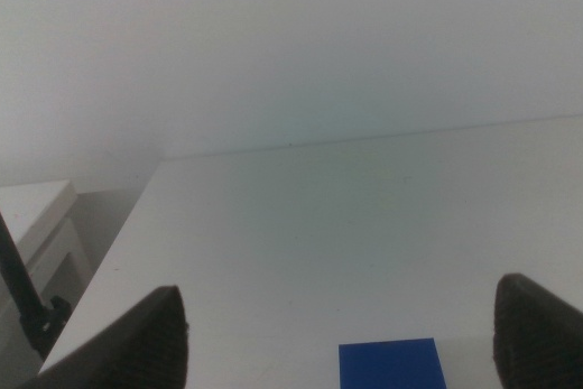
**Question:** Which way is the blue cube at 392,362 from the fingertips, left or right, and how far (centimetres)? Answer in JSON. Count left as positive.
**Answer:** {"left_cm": -3}

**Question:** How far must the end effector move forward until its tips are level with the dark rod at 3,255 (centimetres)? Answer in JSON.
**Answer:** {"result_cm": 30}

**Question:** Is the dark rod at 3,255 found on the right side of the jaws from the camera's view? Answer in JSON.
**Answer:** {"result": false}

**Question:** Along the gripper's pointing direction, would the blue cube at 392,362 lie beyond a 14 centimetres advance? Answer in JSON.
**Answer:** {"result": false}

